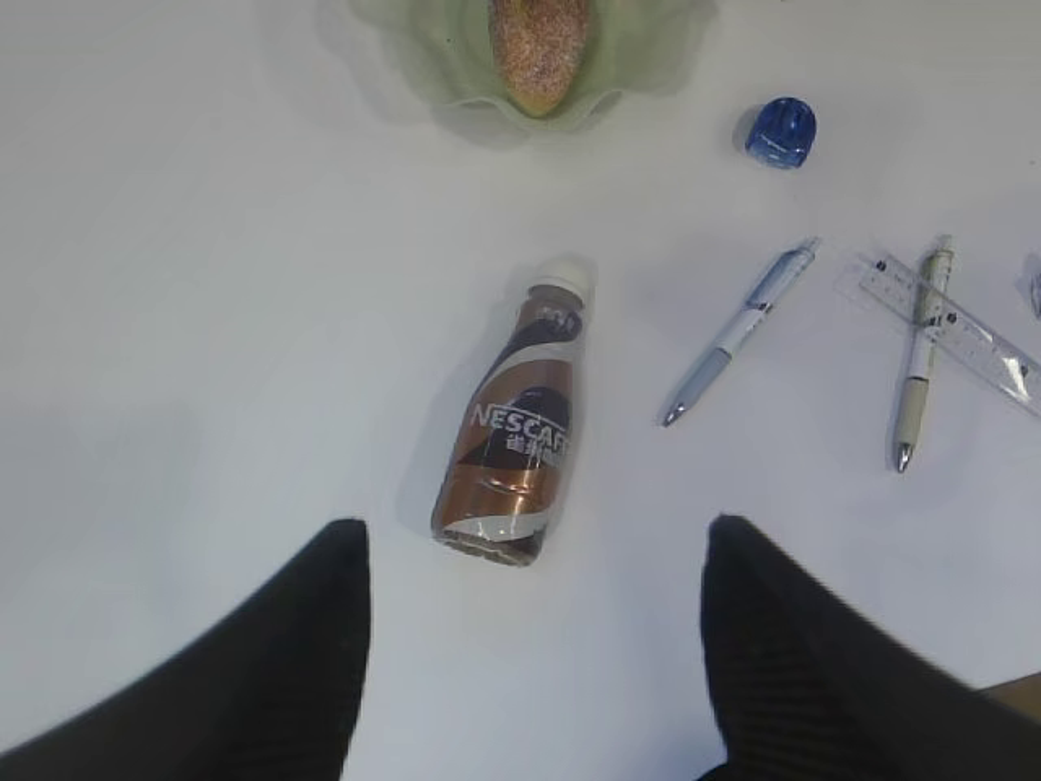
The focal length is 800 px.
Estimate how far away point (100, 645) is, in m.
0.42
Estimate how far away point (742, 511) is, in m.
0.44
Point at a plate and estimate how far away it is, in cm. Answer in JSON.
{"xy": [643, 65], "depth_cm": 50.9}
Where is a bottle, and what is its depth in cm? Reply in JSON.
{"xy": [516, 428], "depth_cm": 39.5}
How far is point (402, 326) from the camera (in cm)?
46.9
